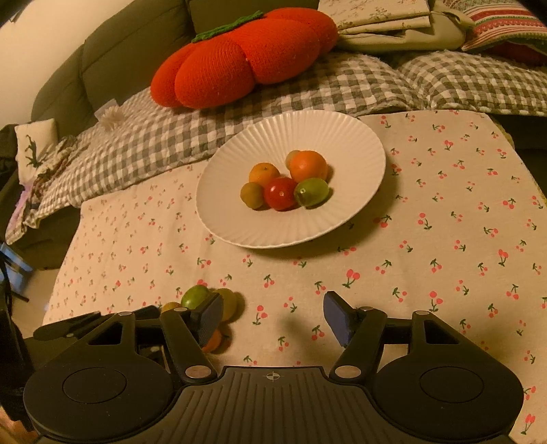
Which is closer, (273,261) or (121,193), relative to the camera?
(273,261)

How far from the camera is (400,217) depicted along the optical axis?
0.23 metres

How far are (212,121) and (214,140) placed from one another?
37 mm

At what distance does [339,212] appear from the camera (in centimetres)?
21.4

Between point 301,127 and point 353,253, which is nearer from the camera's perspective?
point 353,253

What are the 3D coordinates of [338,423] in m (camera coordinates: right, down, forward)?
(0.013, 0.038, 0.040)

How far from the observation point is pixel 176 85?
325 millimetres

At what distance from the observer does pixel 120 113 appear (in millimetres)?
545

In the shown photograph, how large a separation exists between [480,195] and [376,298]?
164mm

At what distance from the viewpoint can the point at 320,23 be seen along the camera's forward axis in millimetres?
307

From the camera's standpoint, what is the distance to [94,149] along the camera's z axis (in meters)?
0.50

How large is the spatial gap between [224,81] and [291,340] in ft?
1.10

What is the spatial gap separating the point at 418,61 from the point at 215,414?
543 millimetres

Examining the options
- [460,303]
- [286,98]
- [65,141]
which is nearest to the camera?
[460,303]

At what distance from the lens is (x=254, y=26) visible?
0.971 feet

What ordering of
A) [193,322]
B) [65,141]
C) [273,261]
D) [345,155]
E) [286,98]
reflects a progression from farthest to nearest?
[65,141]
[286,98]
[345,155]
[273,261]
[193,322]

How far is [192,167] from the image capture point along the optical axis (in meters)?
0.39

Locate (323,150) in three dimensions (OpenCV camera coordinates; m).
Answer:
(0.060, -0.103, 0.293)

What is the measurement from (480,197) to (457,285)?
10.7 cm

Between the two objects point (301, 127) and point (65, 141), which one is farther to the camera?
point (65, 141)

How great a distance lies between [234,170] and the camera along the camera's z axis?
0.31 metres

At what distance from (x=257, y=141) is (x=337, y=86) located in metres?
0.15

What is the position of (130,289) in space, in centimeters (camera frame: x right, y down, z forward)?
(-18.8, 7.0, 29.3)
